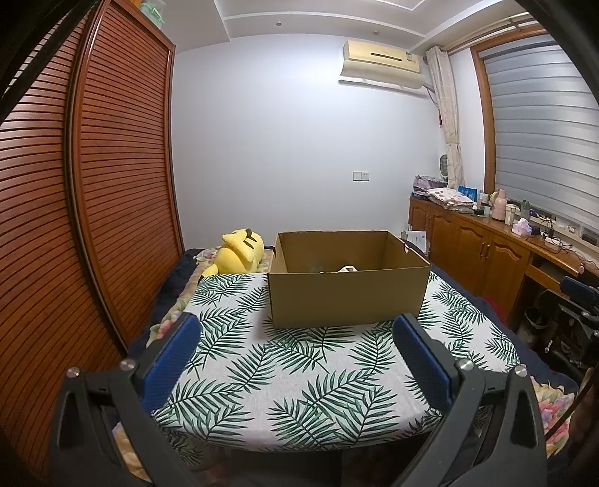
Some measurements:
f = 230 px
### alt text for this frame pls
A robot gripper faces an open cardboard box on a leaf-patterned cloth in a bedroom-like room.

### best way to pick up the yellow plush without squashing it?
Close the fingers gently around its soft body and lift slowly, using only enough force to keep it from slipping.

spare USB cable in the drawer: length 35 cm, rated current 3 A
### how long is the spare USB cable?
The spare USB cable is 35 cm long.

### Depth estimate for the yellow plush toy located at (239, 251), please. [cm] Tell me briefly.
I'd estimate 109.8 cm.

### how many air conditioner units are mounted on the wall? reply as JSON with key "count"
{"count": 1}

